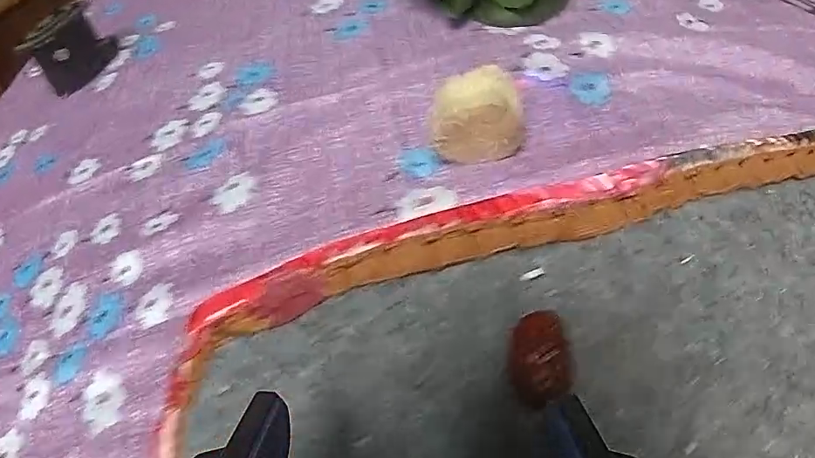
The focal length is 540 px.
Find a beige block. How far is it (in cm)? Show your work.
Position in the image: (478, 115)
Opposite edges: (428, 122), (524, 108)
Size in pixels = √((524 - 428)² + (122 - 108)²) = 97 px
Physical size ≈ 3.9 cm
Depth = focal length · physical size / size in pixels = 540 · 3.9 / 97 = 21.7 cm
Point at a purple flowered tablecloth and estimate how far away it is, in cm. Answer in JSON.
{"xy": [264, 85], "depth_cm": 29.1}
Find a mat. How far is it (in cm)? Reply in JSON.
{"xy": [727, 407], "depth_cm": 14.1}
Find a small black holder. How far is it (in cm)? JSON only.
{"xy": [70, 45], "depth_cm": 33.5}
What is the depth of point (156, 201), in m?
0.25
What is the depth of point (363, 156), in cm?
23.5
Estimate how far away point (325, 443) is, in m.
0.15
